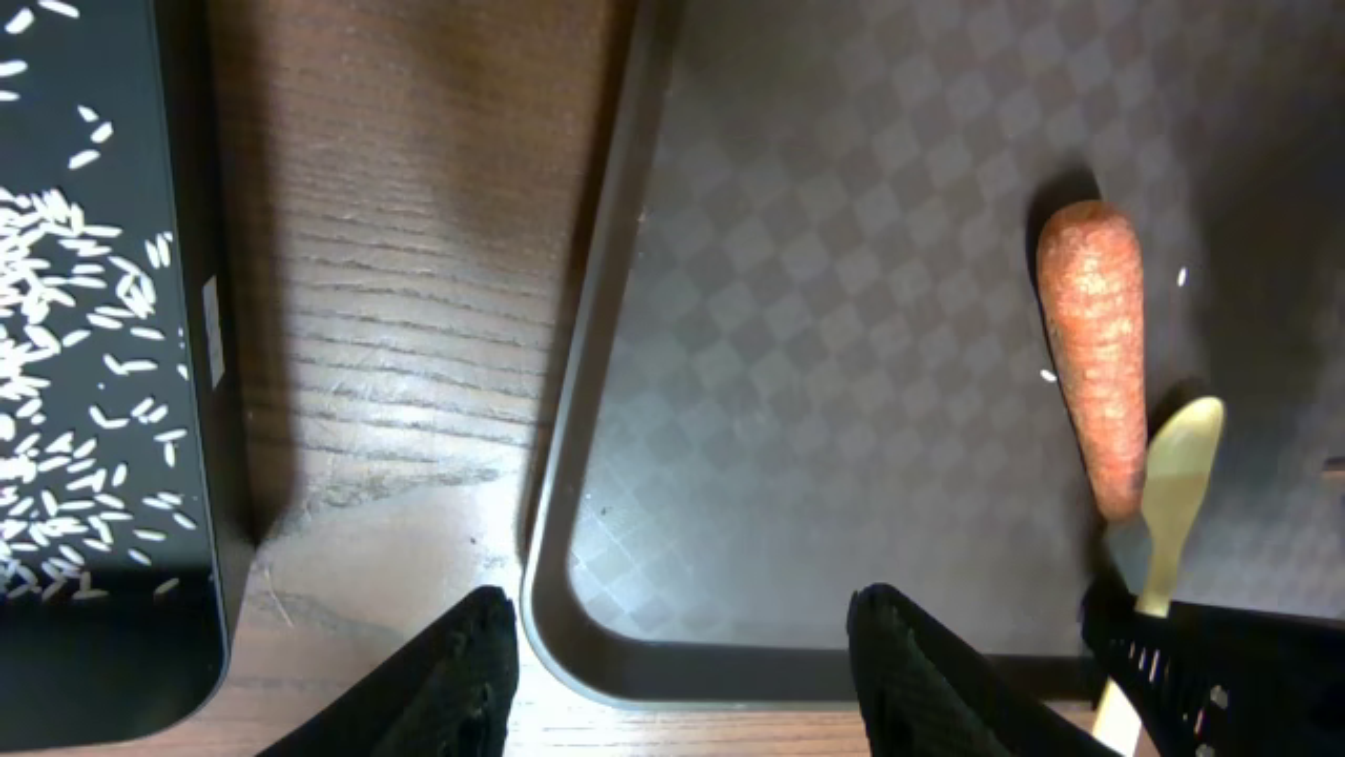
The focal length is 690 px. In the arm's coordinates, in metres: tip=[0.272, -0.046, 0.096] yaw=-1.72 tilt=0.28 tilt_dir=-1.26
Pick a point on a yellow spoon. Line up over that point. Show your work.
Yellow spoon: at (1184, 448)
Going straight down, the gripper lands at: (582, 385)
Offset right in the image ≈ 0.215 m
Offset up in the image ≈ -0.039 m
Image right, in the arm's axes = (cos(yaw), sin(yaw)) = (cos(-1.72), sin(-1.72)) = (-0.149, -0.989)
Image up, in the arm's axes = (-sin(yaw), cos(yaw)) = (0.989, -0.149)
Move = offset right · image right + offset up · image up = 0.215 · (-0.149, -0.989) + (-0.039) · (0.989, -0.149) = (-0.071, -0.207) m
New position = tip + move = (0.272, -0.046) + (-0.071, -0.207) = (0.201, -0.253) m
Length of the move = √((-0.071)² + (-0.207)²) = 0.219 m
Lined up before moving (within 0.02 m)? 0.219 ≥ 0.02, so no
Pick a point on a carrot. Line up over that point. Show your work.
Carrot: at (1089, 270)
Going straight down, the gripper lands at: (582, 385)
Offset right in the image ≈ 0.139 m
Offset up in the image ≈ 0.031 m
Image right, in the arm's axes = (cos(yaw), sin(yaw)) = (cos(-1.72), sin(-1.72)) = (-0.149, -0.989)
Image up, in the arm's axes = (-sin(yaw), cos(yaw)) = (0.989, -0.149)
Move = offset right · image right + offset up · image up = 0.139 · (-0.149, -0.989) + 0.031 · (0.989, -0.149) = (0.010, -0.142) m
New position = tip + move = (0.272, -0.046) + (0.010, -0.142) = (0.282, -0.188) m
Length of the move = √(0.010² + (-0.142)²) = 0.142 m
Lined up before moving (within 0.02 m)? 0.142 ≥ 0.02, so no
